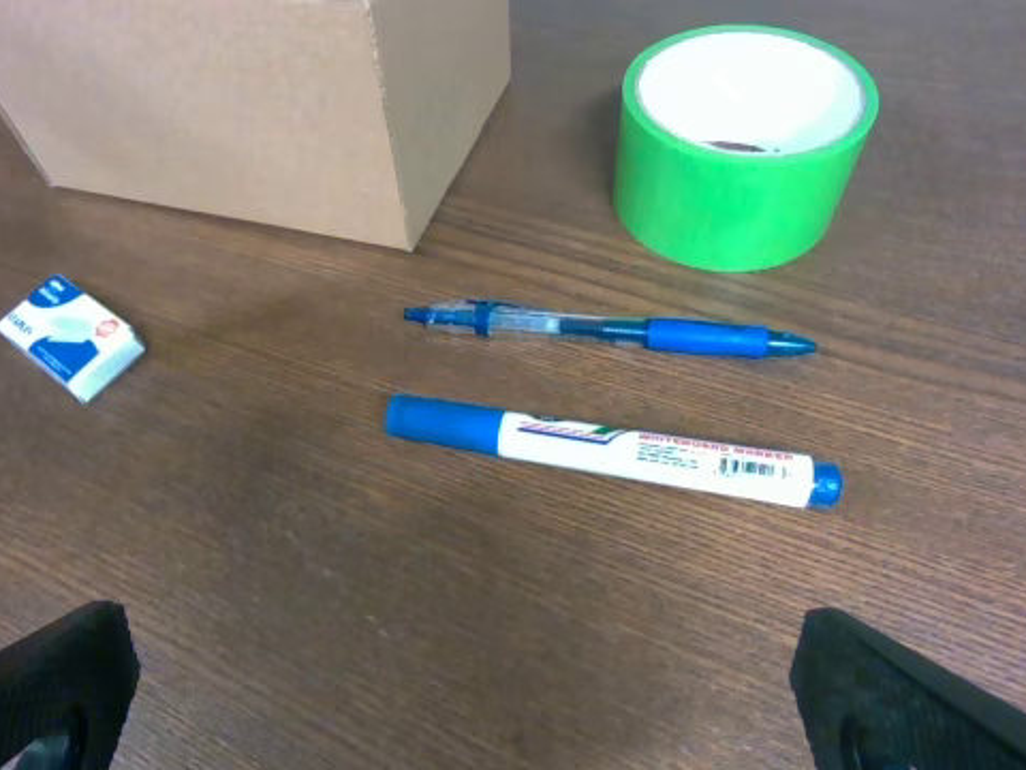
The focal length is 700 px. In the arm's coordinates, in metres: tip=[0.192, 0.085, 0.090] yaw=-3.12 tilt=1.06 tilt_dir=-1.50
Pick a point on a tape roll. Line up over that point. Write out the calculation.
Tape roll: at (751, 99)
Where the gripper would land: (500, 753)
Gap right in the picture ≈ 0.113 m
Gap up in the picture ≈ 0.242 m
Picture right, in the arm's axes = (cos(yaw), sin(yaw)) = (cos(-3.12), sin(-3.12)) = (-1.000, -0.022)
Picture up, in the arm's axes = (-sin(yaw), cos(yaw)) = (0.022, -1.000)
Move = gap right * picture right + gap up * picture up = 0.113 * (-1.000, -0.022) + 0.242 * (0.022, -1.000) = (-0.108, -0.244) m
Goal = tip + move = (0.192, 0.085) + (-0.108, -0.244) = (0.084, -0.159) m
Distance to move = sqrt((-0.108)^2 + (-0.244)^2) = 0.267 m
Lined up to begin with (within 0.02 m)? 0.267 >= 0.02, so no
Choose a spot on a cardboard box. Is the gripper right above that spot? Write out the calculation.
Cardboard box: at (285, 114)
Where the gripper would land: (500, 753)
Gap right in the picture ≈ -0.069 m
Gap up in the picture ≈ 0.195 m
Picture right, in the arm's axes = (cos(yaw), sin(yaw)) = (cos(-3.12), sin(-3.12)) = (-1.000, -0.022)
Picture up, in the arm's axes = (-sin(yaw), cos(yaw)) = (0.022, -1.000)
Move = gap right * picture right + gap up * picture up = -0.069 * (-1.000, -0.022) + 0.195 * (0.022, -1.000) = (0.073, -0.193) m
Goal = tip + move = (0.192, 0.085) + (0.073, -0.193) = (0.265, -0.108) m
Distance to move = sqrt(0.073^2 + (-0.193)^2) = 0.206 m
Lined up (within 0.02 m)? 0.206 >= 0.02, so no
